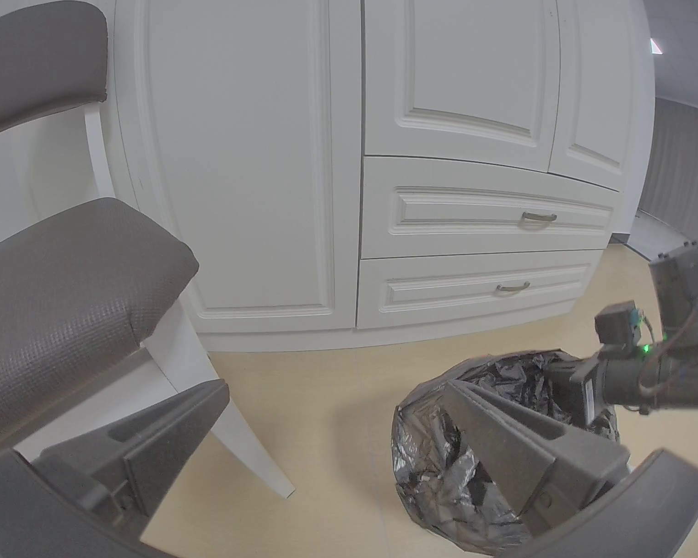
<question>Does the gap between the lens and point [349, 276] exceed 30 centimetres?
1. Yes
2. No</question>
<answer>1</answer>
<question>Does the gap between the lens and point [508, 109] exceed 20 centimetres?
1. Yes
2. No</question>
<answer>1</answer>
<question>Does the gap between the lens and point [421, 283] exceed 40 centimetres?
1. Yes
2. No</question>
<answer>1</answer>
<question>Does the gap between the lens and point [174, 306] exceed 4 centimetres?
1. Yes
2. No</question>
<answer>1</answer>
<question>Does the gap between the lens and point [371, 126] exceed 20 centimetres?
1. No
2. Yes</question>
<answer>2</answer>
<question>Does the gap between the lens and point [451, 104] exceed 10 centimetres?
1. No
2. Yes</question>
<answer>2</answer>
<question>How far from the camera would you say point [133, 262] is?
1. 7.6 centimetres
2. 12.9 centimetres</question>
<answer>1</answer>
<question>Between point [451, 104] and point [421, 283], how far is it?
1. 50.0 centimetres
2. 34.1 centimetres</question>
<answer>2</answer>
